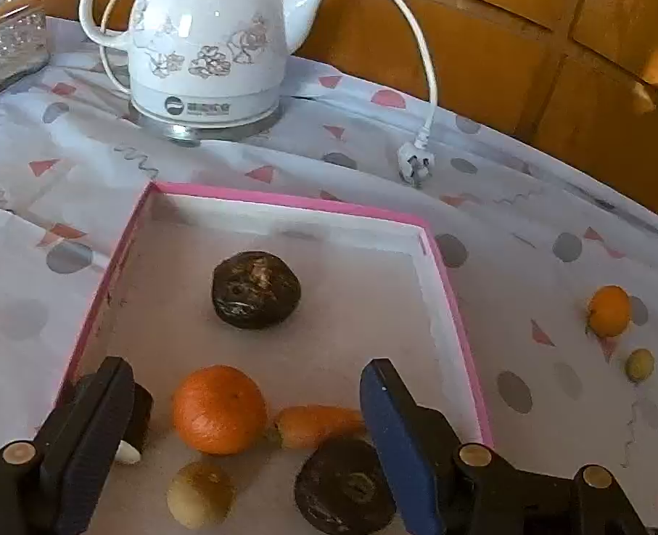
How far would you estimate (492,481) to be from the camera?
0.073 m

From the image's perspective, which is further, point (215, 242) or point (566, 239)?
point (566, 239)

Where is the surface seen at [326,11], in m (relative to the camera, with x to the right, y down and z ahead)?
(0.008, -0.283, 0.439)

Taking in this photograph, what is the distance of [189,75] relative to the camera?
1.069 ft

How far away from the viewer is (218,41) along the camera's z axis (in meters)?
0.314

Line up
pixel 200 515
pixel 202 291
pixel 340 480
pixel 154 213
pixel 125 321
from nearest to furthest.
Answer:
pixel 200 515, pixel 340 480, pixel 125 321, pixel 202 291, pixel 154 213

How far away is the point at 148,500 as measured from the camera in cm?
15.7

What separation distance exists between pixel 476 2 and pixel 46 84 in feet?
1.597

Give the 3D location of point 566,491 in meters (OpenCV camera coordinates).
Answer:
(0.051, 0.046, 0.075)

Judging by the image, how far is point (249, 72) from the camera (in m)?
0.343

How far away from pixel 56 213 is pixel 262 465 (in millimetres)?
221

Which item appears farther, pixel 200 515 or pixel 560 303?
pixel 560 303

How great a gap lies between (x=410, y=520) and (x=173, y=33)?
1.168ft

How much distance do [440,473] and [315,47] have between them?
1.604 ft

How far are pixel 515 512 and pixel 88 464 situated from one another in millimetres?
81

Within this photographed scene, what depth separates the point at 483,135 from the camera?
1.489 feet

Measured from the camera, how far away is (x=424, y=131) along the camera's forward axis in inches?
14.83

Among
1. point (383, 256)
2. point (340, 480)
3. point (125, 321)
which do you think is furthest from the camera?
point (383, 256)

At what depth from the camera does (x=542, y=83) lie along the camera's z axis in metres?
0.437

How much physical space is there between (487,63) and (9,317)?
0.502 meters

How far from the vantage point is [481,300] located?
11.82 inches

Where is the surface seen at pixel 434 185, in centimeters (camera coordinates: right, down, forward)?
(9.9, -7.4, 39.9)

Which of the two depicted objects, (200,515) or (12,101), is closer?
(200,515)
